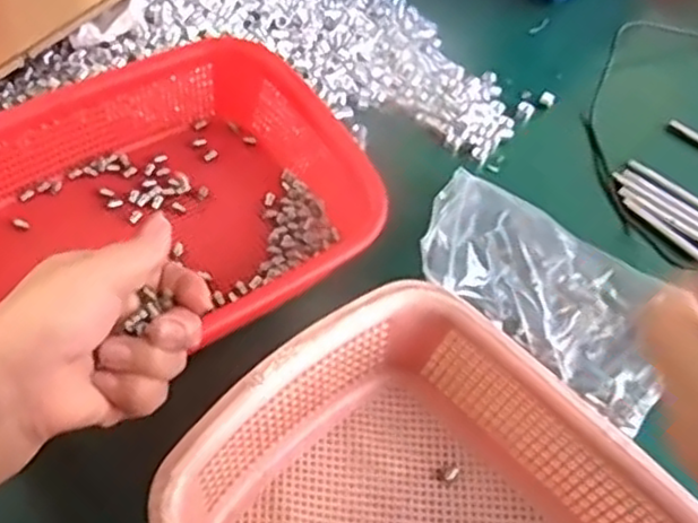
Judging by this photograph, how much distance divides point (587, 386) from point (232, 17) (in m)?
0.407

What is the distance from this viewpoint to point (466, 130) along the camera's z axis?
2.104ft

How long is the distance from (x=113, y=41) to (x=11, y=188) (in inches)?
6.68

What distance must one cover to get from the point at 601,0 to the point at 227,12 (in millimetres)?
370

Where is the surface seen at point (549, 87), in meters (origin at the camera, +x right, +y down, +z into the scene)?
(0.168, -0.152, 0.694)

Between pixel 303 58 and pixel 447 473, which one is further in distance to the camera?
pixel 303 58

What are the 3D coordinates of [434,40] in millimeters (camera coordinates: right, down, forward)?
(74, -199, 700)

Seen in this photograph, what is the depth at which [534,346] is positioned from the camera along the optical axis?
534mm

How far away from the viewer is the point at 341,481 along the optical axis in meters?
0.469

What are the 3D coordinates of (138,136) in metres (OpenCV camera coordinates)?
(-0.163, -0.097, 0.574)

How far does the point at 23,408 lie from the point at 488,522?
280mm

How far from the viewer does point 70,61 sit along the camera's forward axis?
61.1 centimetres

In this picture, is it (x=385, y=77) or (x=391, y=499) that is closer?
(x=391, y=499)

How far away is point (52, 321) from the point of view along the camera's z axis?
0.319 metres

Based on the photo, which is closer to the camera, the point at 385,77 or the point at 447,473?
the point at 447,473

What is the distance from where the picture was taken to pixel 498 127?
0.652 m

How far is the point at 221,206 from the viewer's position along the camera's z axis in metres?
0.556

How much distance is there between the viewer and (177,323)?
0.365m

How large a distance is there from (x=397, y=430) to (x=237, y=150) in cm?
24.4

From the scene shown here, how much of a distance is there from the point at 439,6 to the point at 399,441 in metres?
0.437

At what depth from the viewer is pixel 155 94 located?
2.062 feet
